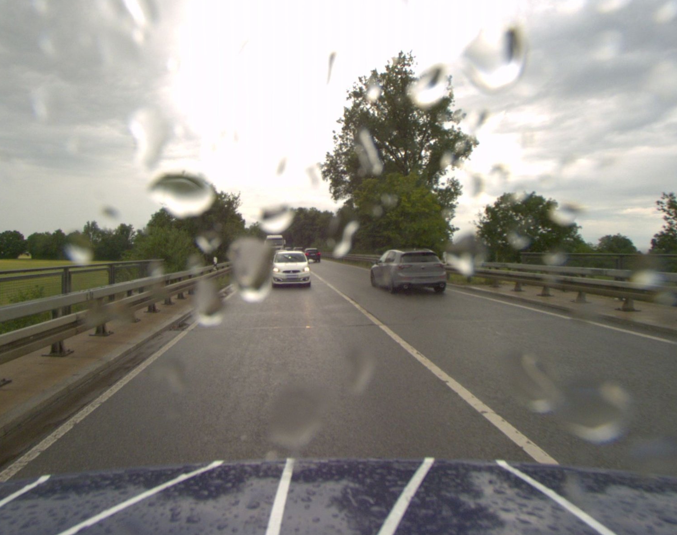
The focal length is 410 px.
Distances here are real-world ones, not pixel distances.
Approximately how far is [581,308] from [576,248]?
4190 cm

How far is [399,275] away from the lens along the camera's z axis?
12758 millimetres

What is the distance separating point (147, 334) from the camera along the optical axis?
756 centimetres

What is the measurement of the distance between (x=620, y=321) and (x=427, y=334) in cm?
389

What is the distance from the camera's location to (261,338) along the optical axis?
767cm

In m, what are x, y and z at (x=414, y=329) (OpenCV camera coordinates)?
(1.53, 1.28, 8.88)

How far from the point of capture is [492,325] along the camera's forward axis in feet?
30.0

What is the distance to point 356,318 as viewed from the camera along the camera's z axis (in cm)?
1022

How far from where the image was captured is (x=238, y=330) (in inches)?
326

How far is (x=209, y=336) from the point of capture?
7.88 meters

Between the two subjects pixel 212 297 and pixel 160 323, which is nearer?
pixel 160 323

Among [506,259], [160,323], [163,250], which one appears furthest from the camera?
[506,259]

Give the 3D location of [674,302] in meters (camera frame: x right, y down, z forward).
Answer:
(5.62, 0.58, 7.71)

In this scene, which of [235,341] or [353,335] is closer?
[235,341]

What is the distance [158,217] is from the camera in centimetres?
5275

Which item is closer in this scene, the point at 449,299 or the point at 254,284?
the point at 449,299

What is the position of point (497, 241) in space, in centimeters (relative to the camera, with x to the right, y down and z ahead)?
(1891, -318, 5239)

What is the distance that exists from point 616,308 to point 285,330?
7.94 metres

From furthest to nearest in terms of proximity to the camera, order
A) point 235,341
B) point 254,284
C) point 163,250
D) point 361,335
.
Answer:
point 254,284, point 163,250, point 361,335, point 235,341

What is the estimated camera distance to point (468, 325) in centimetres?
908

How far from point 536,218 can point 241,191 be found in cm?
3223

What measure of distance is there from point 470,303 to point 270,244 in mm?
47085

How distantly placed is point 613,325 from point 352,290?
31.0ft
